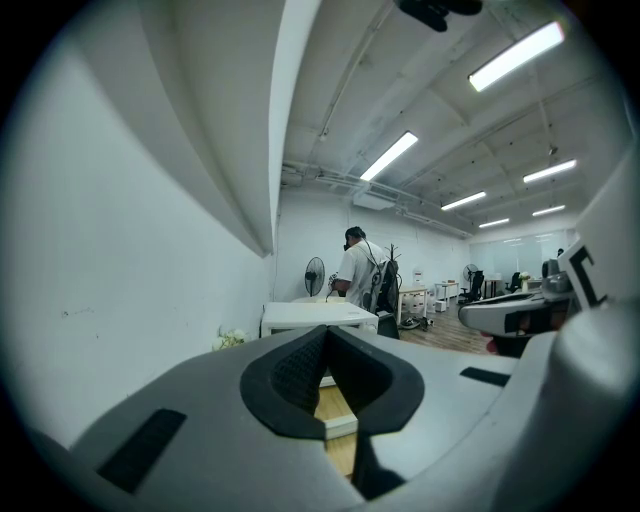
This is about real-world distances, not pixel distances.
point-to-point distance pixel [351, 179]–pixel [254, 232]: 2.74 m
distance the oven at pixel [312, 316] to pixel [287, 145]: 2.55 m
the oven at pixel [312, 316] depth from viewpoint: 0.51 m
